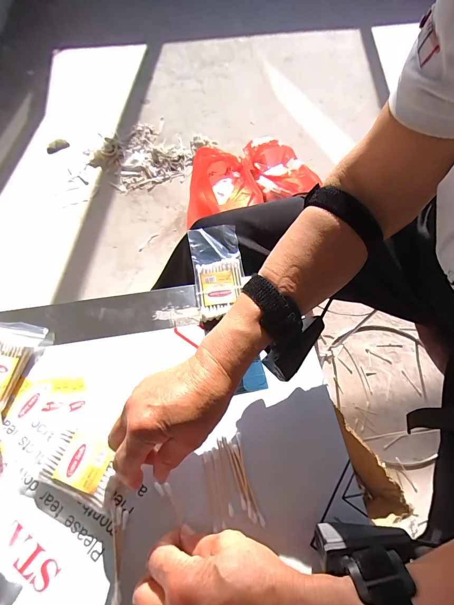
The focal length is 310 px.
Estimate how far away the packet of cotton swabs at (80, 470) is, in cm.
29.6
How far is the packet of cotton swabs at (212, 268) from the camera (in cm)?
40.5
